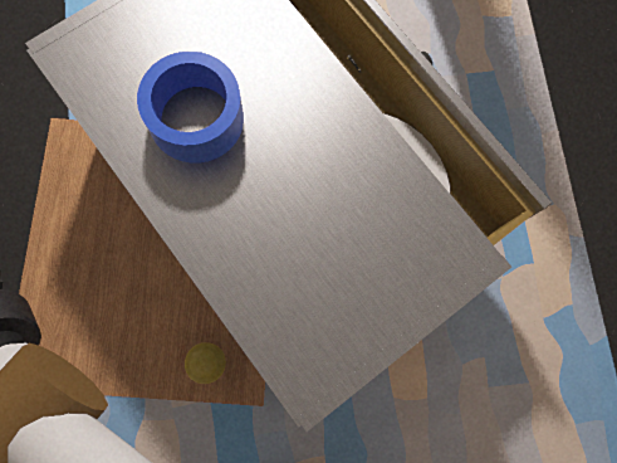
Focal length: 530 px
- Estimate depth: the ball at (205, 362).
- 70.5 centimetres
- How far does point (249, 243) lie from the point of view of this shot?
- 55.1 centimetres
- For point (597, 164) and point (34, 292), how much farther from the camera is the first?
- 75.1 centimetres
- Which is farther away in this picture, point (311, 24) or point (290, 35)?
- Point (311, 24)
- What distance separates point (54, 357) from the camera?
- 51.8 centimetres
